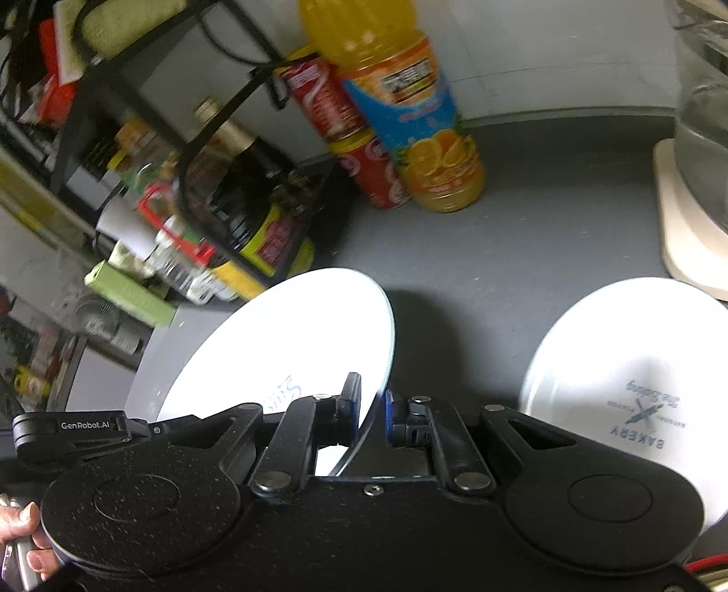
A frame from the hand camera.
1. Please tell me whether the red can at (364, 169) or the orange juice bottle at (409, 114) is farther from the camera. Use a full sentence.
Given the red can at (364, 169) and the orange juice bottle at (409, 114), the farther one from the lens is the red can.
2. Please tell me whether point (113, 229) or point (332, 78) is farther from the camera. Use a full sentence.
Given point (113, 229) and point (332, 78), the farther one from the lens is point (113, 229).
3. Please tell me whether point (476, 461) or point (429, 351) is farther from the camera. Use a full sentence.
Given point (476, 461) and point (429, 351), the farther one from the lens is point (429, 351).
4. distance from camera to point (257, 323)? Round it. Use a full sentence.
In this image, the depth of point (257, 323) is roughly 22 centimeters.
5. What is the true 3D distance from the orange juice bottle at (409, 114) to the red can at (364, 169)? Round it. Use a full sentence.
distance from the orange juice bottle at (409, 114) to the red can at (364, 169) is roughly 10 centimeters
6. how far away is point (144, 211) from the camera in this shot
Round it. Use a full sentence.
The range from the camera to point (144, 211) is 24 centimeters.
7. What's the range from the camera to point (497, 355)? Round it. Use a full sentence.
The distance between the lens and point (497, 355) is 23 centimeters.
